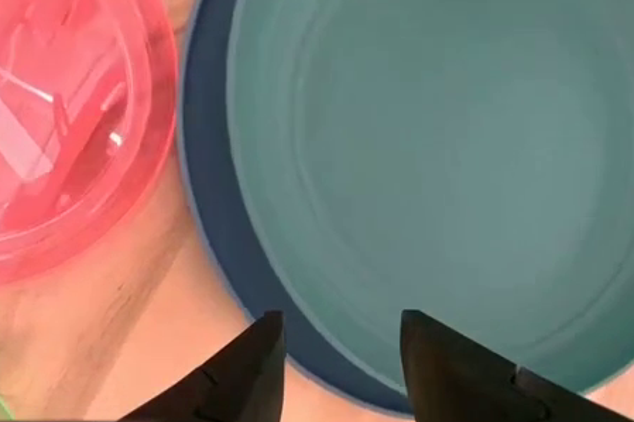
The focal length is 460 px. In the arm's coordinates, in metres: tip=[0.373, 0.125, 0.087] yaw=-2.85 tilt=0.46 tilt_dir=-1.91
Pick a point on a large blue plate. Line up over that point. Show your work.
Large blue plate: pixel (228, 260)
Where the gripper would land: (300, 305)
Offset right in the picture ≈ -0.020 m
Offset up in the picture ≈ 0.014 m
Picture right, in the arm's axes = (cos(yaw), sin(yaw)) = (cos(-2.85), sin(-2.85)) = (-0.958, -0.287)
Picture up, in the arm's axes = (-sin(yaw), cos(yaw)) = (0.287, -0.958)
Move = offset right * picture right + offset up * picture up = -0.020 * (-0.958, -0.287) + 0.014 * (0.287, -0.958) = (0.023, -0.008) m
New position = tip + move = (0.373, 0.125) + (0.023, -0.008) = (0.396, 0.117) m
Length of the move = sqrt(0.023^2 + (-0.008)^2) = 0.024 m
Lined up to begin with (within 0.02 m)? 0.024 >= 0.02, so no
